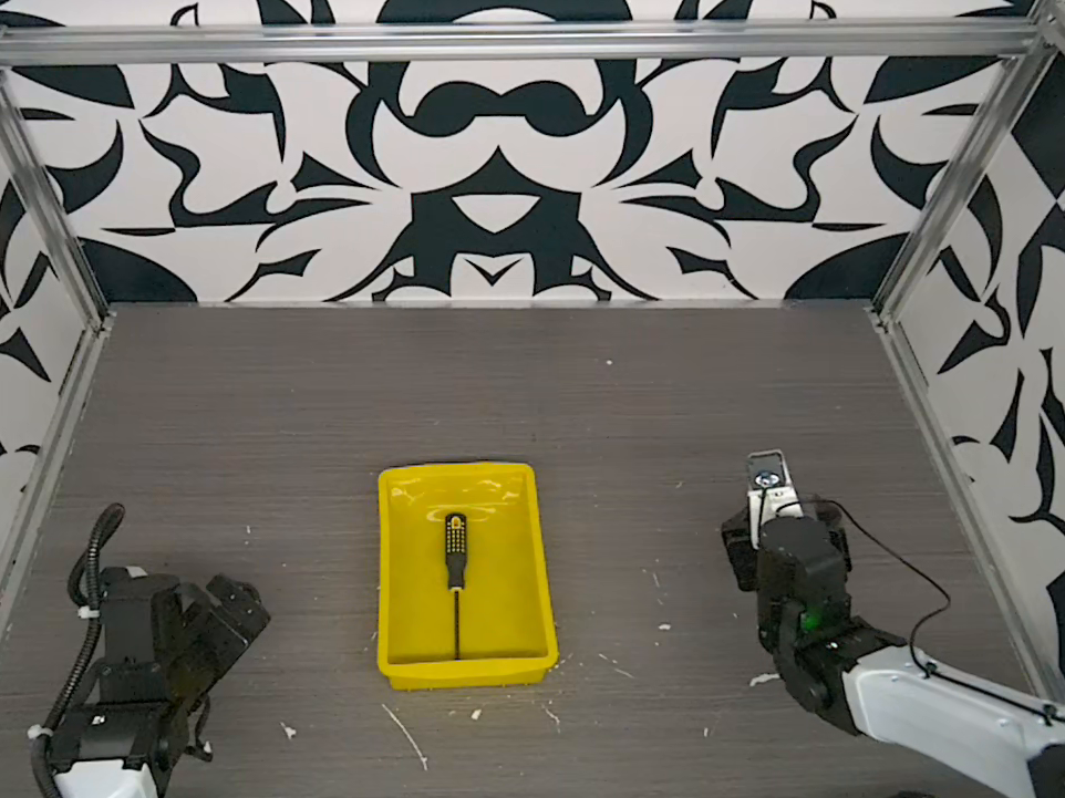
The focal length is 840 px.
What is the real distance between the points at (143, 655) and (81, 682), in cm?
5.1
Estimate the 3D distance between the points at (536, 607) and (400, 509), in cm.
22.7
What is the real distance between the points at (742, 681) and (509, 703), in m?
0.25
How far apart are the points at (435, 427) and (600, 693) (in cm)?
39.1
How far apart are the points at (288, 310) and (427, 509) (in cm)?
41.7
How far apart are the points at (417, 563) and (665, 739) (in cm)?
32.8
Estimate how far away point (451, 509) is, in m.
1.02
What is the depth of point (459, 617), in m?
0.92
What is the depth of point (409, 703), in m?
0.87
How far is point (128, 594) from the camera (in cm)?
65.9
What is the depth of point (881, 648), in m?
0.65
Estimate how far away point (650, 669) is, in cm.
90.4
